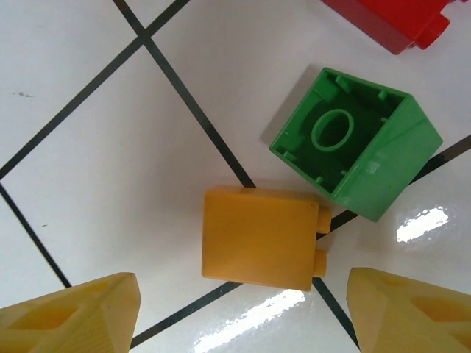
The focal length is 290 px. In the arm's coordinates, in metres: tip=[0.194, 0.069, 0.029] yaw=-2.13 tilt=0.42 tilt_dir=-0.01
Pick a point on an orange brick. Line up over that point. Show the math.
Orange brick: at (257, 240)
Where the gripper would land: (246, 277)
Error right in the picture ≈ 0.004 m
Error up in the picture ≈ 0.013 m
Picture right, in the arm's axes = (cos(yaw), sin(yaw)) = (cos(-2.13), sin(-2.13)) = (-0.531, -0.848)
Picture up, in the arm's axes = (-sin(yaw), cos(yaw)) = (0.848, -0.531)
Move = error right × picture right + error up × picture up = 0.004 × (-0.531, -0.848) + 0.013 × (0.848, -0.531) = (0.009, -0.010) m
Goal = tip + move = (0.194, 0.069) + (0.009, -0.010) = (0.203, 0.059) m
Distance to move = √(0.009² + (-0.010)²) = 0.013 m
Already lined up (within 0.02 m)? 0.013 < 0.02, so yes
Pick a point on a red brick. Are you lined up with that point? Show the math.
Red brick: at (386, 22)
Where the gripper would land: (246, 277)
Error right in the picture ≈ 0.043 m
Error up in the picture ≈ 0.079 m
Picture right, in the arm's axes = (cos(yaw), sin(yaw)) = (cos(-2.13), sin(-2.13)) = (-0.531, -0.848)
Picture up, in the arm's axes = (-sin(yaw), cos(yaw)) = (0.848, -0.531)
Move = error right × picture right + error up × picture up = 0.043 × (-0.531, -0.848) + 0.079 × (0.848, -0.531) = (0.044, -0.078) m
Goal = tip + move = (0.194, 0.069) + (0.044, -0.078) = (0.238, -0.009) m
Distance to move = √(0.044² + (-0.078)²) = 0.090 m
Lined up (within 0.02 m)? 0.090 ≥ 0.02, so no
